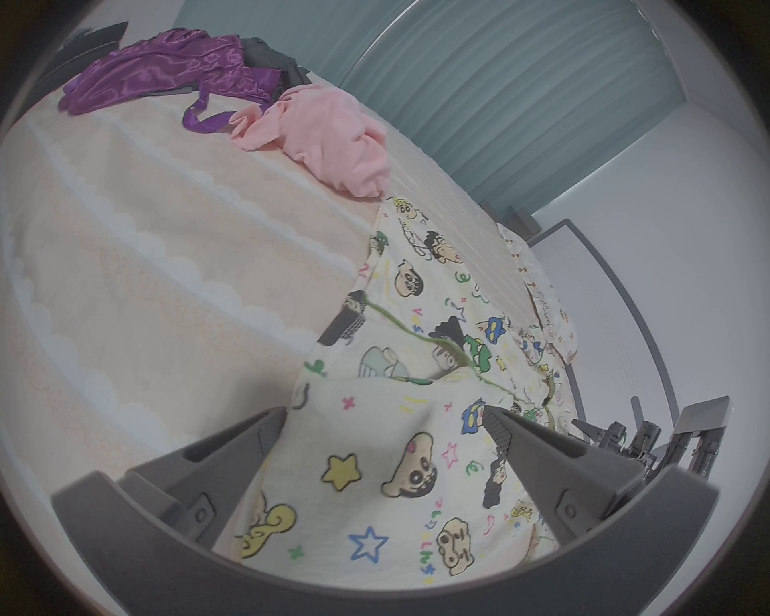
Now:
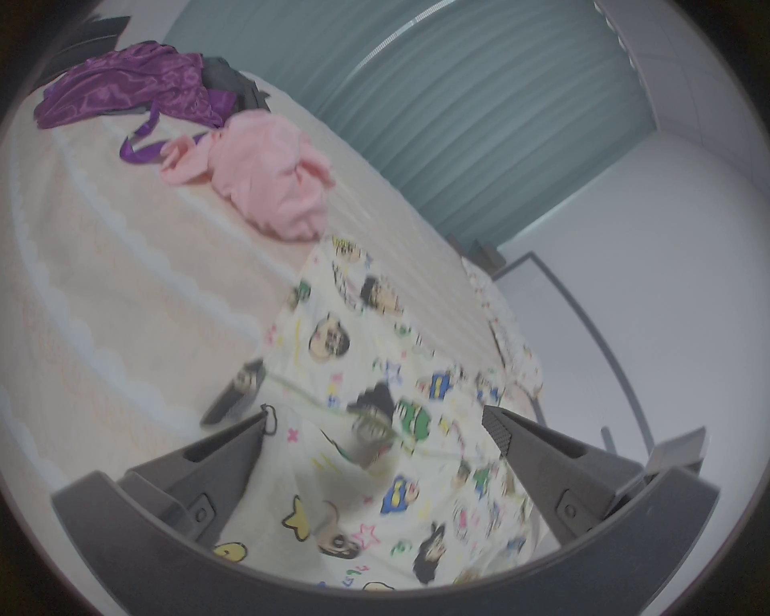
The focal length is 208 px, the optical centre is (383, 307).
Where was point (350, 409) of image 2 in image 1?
[431, 337]
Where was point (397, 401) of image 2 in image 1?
[465, 335]
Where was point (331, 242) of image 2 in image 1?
[393, 202]
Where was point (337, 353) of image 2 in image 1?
[415, 292]
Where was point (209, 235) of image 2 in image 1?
[294, 191]
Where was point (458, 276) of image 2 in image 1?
[496, 240]
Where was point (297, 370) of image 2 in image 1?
[389, 301]
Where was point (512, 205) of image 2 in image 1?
[545, 169]
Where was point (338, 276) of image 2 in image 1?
[405, 229]
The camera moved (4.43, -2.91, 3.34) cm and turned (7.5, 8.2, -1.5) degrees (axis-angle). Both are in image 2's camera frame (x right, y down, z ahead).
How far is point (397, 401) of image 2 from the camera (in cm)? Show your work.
Same point in image 1: (465, 335)
Lens distortion: small
Corrected for the turn = (465, 335) rotated by (-7.5, -8.2, 1.5) degrees = (433, 363)
Disparity in y = 363 - 401 = -38 px
Pixels from centre = 363 - 307 = 56 px
Depth = (focal length * move down - pixels from centre * move ahead) / disparity = (208 * (-2.91) - 56 * 3.34) / (-38) = (-605.28 - 187.04) / (-38) = -792.32 / (-38) = 20.9 cm
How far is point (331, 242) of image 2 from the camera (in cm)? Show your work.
Same point in image 1: (393, 202)
Lens distortion: too large to triangulate
Depth: about 26.7 cm
